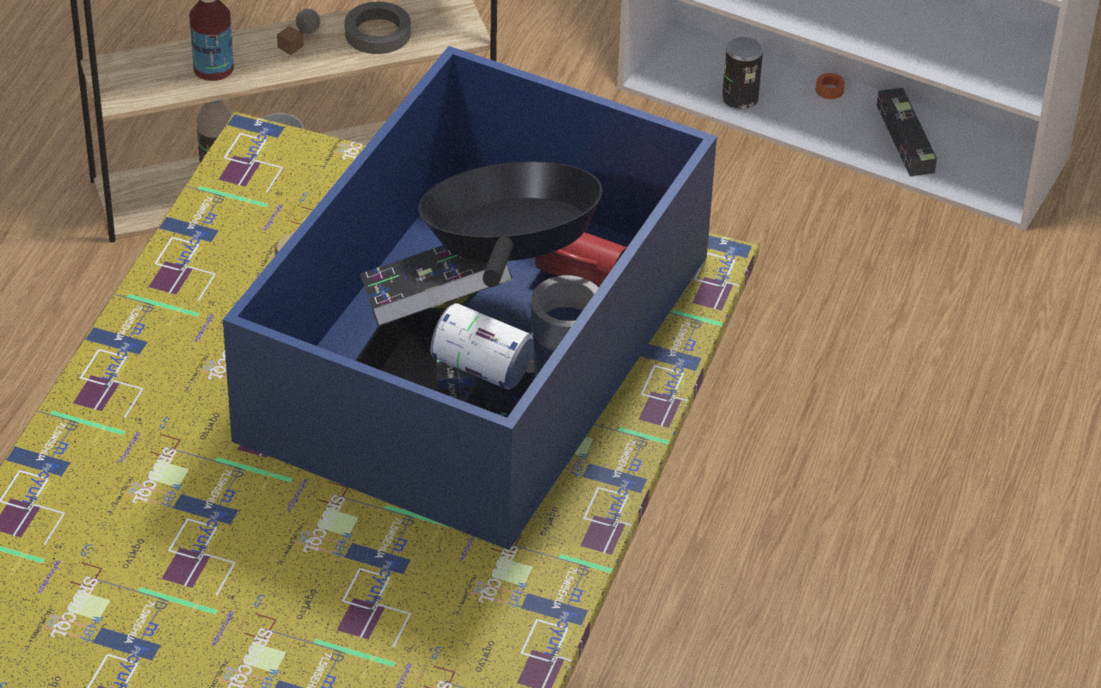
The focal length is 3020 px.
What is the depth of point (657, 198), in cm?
409.2
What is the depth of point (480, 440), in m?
3.643
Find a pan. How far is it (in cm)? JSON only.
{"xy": [511, 211], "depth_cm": 396.8}
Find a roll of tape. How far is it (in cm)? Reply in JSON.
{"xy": [555, 298], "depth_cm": 404.6}
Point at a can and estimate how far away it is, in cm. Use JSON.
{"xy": [482, 346], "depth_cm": 370.1}
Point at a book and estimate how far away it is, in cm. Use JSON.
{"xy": [423, 283], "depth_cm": 384.7}
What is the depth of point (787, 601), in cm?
465.4
